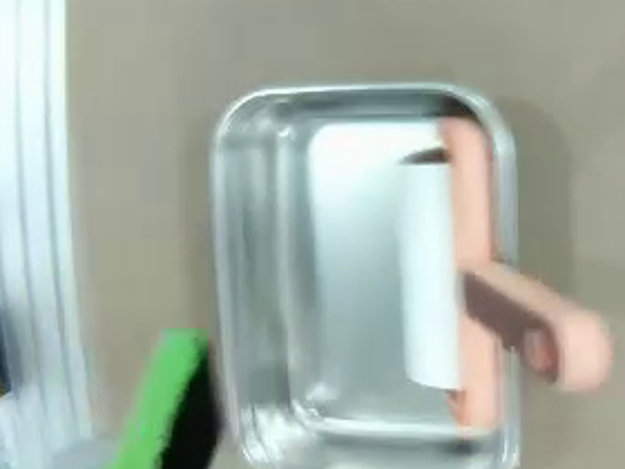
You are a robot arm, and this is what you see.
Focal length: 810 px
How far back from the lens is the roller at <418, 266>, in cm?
Roughly 34.9 cm.

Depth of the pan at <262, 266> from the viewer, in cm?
Roughly 40.0 cm.

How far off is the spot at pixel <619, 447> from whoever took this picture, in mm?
Roughly 377 mm.

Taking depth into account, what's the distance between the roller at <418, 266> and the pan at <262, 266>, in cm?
Roughly 8.7 cm.

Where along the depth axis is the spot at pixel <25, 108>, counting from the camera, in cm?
Roughly 62.3 cm.

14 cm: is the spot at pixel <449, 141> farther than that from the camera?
Yes.

